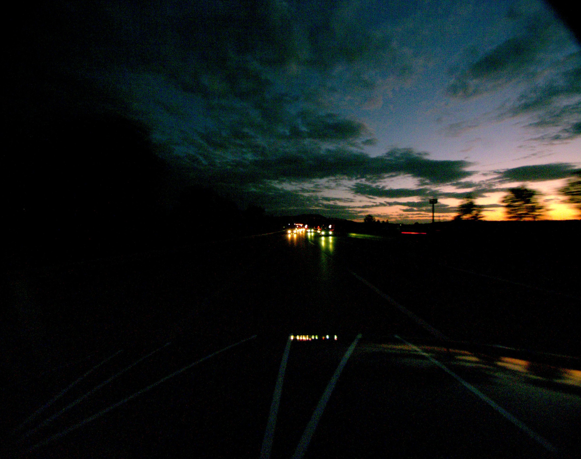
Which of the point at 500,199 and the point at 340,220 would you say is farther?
the point at 340,220

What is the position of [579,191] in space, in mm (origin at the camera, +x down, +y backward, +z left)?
(-4732, -23981, -33862)

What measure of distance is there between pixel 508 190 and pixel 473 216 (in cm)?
951

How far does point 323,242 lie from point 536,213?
30.5m

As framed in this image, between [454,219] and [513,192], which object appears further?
[454,219]

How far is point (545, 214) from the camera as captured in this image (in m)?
28.3

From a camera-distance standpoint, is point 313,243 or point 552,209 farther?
point 552,209

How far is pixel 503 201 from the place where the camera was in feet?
101

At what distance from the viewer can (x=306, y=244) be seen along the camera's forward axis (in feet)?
68.7

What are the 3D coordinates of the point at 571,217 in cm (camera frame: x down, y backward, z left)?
(-165, -2451, -3363)

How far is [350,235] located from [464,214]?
22.7 metres

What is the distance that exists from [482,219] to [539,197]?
7561 millimetres

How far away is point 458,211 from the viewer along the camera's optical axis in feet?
130

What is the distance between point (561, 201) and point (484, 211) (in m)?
13.7

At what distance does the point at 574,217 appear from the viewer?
23526mm

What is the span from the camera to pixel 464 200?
38.2m

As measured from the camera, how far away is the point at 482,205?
37137mm

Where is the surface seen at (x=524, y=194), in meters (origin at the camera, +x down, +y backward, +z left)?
(-5.31, -28.93, -33.06)

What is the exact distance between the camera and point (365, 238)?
2771 cm

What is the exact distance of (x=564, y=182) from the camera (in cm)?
2437

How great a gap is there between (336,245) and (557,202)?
28621mm

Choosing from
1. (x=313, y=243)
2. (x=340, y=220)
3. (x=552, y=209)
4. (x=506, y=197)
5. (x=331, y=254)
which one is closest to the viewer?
(x=331, y=254)

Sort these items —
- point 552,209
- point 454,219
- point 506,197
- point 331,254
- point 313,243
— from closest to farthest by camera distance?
point 331,254, point 313,243, point 552,209, point 506,197, point 454,219
